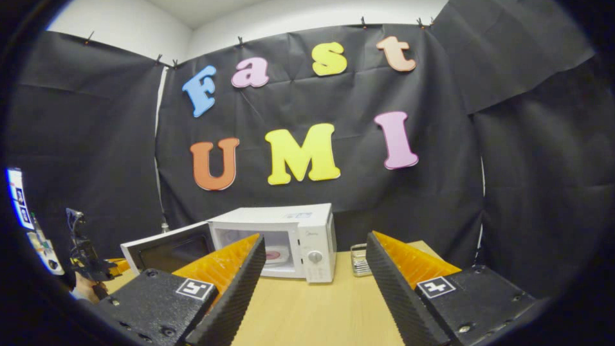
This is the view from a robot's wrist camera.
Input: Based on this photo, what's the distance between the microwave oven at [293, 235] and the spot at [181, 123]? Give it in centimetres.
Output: Best guess: 107.5 cm.
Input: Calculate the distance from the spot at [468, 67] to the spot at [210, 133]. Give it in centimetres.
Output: Looks like 150.0 cm.
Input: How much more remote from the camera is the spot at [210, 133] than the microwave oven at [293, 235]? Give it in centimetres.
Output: About 48.3 cm further away.
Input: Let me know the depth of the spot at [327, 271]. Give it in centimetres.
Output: Depth: 57.0 cm.
